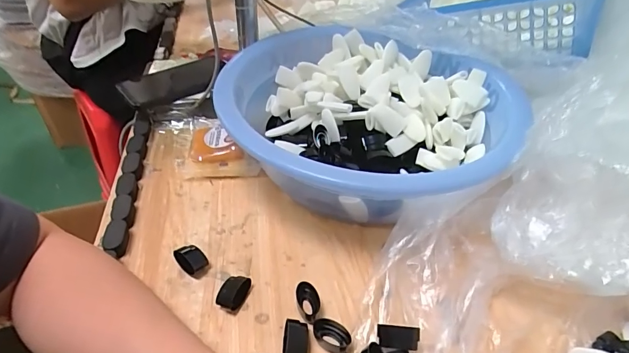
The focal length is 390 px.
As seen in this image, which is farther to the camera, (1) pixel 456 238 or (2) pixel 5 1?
(2) pixel 5 1

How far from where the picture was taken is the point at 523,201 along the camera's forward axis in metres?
0.362

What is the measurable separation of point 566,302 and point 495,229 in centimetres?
9.7

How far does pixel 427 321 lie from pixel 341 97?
1.028 feet

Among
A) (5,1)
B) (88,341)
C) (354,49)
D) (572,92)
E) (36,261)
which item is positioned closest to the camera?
(88,341)

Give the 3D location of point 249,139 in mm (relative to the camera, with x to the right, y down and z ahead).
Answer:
(-60, -34, 360)

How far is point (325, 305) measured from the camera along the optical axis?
0.360m

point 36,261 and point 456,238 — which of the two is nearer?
point 36,261

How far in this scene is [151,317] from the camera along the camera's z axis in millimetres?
268

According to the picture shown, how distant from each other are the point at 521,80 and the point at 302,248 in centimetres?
36.7

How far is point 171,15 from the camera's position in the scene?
0.857 meters

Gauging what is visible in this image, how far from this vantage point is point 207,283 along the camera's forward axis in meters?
0.373

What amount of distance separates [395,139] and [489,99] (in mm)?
123

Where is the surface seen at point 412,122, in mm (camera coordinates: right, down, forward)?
(123, -68, 489)

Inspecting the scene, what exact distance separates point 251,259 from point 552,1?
0.468 m

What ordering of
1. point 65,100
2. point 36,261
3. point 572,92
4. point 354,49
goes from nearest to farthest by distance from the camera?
point 36,261 < point 572,92 < point 354,49 < point 65,100

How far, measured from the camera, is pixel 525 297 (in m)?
0.365

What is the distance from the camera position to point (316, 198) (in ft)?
1.291

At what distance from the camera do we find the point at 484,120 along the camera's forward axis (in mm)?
479

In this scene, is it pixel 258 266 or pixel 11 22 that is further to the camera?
pixel 11 22

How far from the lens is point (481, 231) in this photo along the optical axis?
1.263 feet

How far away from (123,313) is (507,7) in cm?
53.7

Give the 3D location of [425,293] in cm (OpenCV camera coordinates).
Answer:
(10.2, 10.7, 35.8)
